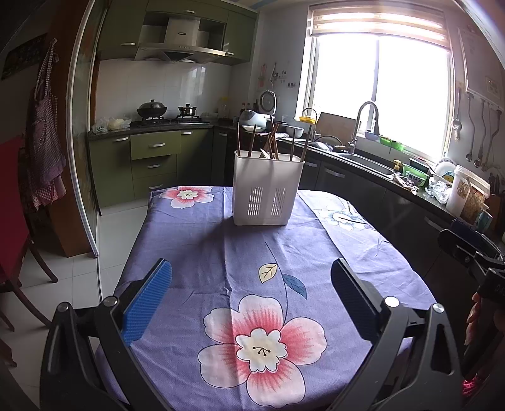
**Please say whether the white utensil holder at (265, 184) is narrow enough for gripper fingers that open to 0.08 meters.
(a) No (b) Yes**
(a)

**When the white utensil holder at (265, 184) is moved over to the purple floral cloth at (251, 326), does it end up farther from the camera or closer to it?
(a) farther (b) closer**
(b)

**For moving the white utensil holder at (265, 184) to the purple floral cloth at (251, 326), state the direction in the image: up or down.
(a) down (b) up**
(a)

